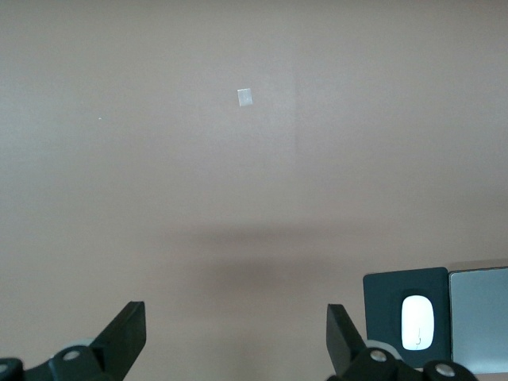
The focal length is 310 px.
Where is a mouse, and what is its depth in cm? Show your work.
Location: (417, 323)
Opposite edges: (417, 295), (417, 350)
Size in pixels = 350 - 295 = 55 px
Physical size ≈ 11.1 cm
Depth = focal length · physical size / size in pixels = 310 · 11.1 / 55 = 62.6 cm
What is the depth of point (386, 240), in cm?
58.4
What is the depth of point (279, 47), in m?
0.55
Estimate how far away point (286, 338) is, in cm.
61.8
